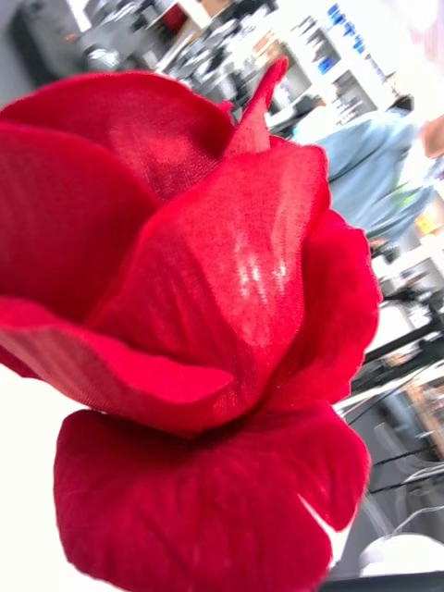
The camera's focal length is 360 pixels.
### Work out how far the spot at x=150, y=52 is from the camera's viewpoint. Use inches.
164.5 in.

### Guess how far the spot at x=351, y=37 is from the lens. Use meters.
4.806 m.

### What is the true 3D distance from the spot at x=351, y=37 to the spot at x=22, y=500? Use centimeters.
608.5 cm.

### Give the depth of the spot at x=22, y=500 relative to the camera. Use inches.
15.9 in.

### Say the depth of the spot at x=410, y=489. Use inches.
122.7 in.

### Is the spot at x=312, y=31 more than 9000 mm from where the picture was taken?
No.

